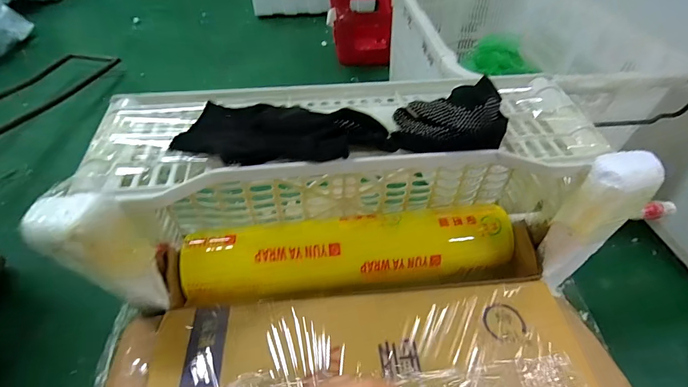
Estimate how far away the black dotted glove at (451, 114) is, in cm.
35.0
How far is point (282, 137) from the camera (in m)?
0.33
